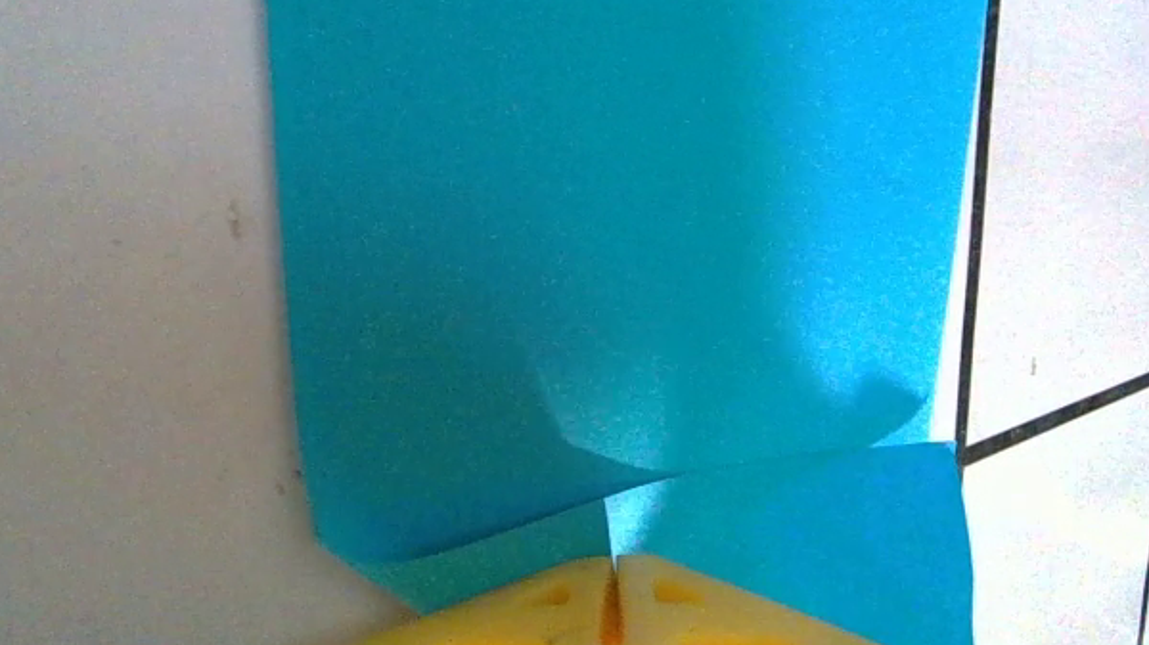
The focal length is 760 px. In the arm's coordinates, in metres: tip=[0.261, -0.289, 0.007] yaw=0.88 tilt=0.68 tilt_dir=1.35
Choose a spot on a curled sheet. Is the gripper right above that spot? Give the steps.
Curled sheet: pixel (621, 110)
Where the gripper would land: (605, 590)
Gap right in the picture ≈ 0.001 m
Gap up in the picture ≈ 0.058 m
Picture right, in the arm's axes = (cos(yaw), sin(yaw)) = (cos(0.88), sin(0.88)) = (0.637, 0.771)
Picture up, in the arm's axes = (-sin(yaw), cos(yaw)) = (-0.771, 0.637)
Move = gap right × picture right + gap up × picture up = 0.001 × (0.637, 0.771) + 0.058 × (-0.771, 0.637) = (-0.044, 0.038) m
Goal = tip + move = (0.261, -0.289) + (-0.044, 0.038) = (0.217, -0.251) m
Length of the move = √((-0.044)² + 0.038²) = 0.058 m
Lined up (within 0.02 m)? 0.058 ≥ 0.02, so no
